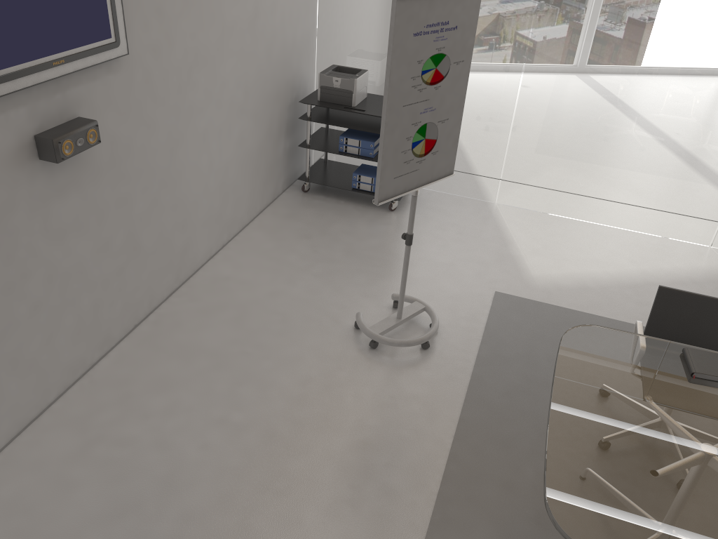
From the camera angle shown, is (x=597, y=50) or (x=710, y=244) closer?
(x=597, y=50)

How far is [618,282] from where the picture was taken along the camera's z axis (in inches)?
190

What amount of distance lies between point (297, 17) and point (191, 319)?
275cm

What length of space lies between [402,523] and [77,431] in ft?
5.68

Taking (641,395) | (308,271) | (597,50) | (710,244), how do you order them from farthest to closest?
(710,244) > (597,50) > (308,271) > (641,395)

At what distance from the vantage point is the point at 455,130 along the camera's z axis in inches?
141

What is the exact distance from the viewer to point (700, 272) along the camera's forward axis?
5.04 m

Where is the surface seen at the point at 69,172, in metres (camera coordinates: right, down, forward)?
(-1.45, -0.48, 3.10)

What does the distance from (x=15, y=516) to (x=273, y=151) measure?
3.44 metres

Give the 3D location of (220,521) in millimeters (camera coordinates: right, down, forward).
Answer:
(-632, 1148, 2839)

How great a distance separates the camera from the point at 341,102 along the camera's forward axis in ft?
17.5

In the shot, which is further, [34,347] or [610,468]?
[34,347]

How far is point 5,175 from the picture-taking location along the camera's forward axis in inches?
108

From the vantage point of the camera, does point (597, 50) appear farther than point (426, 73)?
Yes

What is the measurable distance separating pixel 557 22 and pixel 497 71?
0.59 meters

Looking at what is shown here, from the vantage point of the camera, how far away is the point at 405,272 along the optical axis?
12.7 ft

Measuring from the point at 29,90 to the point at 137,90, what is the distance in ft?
2.53

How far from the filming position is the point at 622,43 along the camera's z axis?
4877 millimetres

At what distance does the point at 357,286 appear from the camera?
4529mm

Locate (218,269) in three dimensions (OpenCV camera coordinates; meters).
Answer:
(-1.04, 0.00, 4.60)

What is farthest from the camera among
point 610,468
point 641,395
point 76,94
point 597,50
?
point 597,50

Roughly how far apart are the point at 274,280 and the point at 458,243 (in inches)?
63.1

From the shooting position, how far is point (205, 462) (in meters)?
3.11
